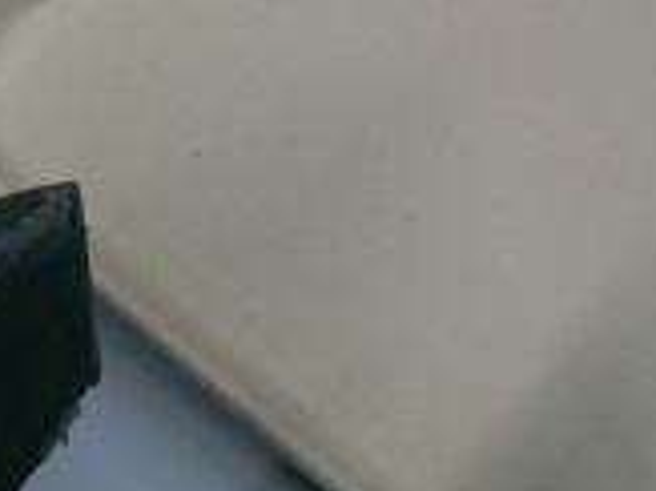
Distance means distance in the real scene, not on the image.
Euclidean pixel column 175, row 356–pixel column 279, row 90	6 centimeters
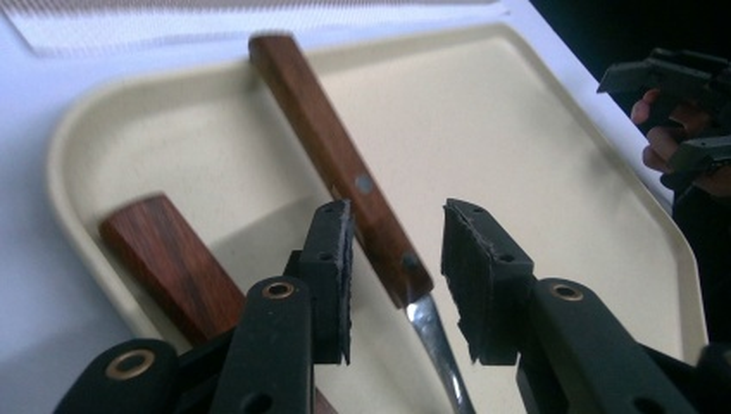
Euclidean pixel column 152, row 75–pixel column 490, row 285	11 centimeters
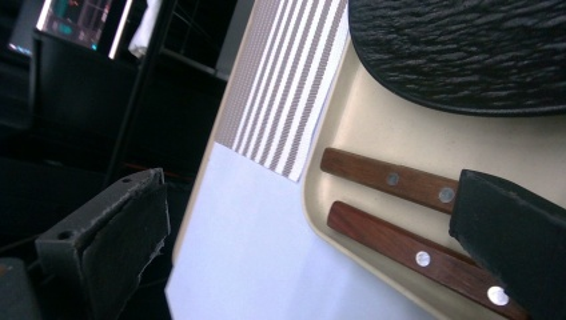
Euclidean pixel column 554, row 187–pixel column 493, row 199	5 centimeters
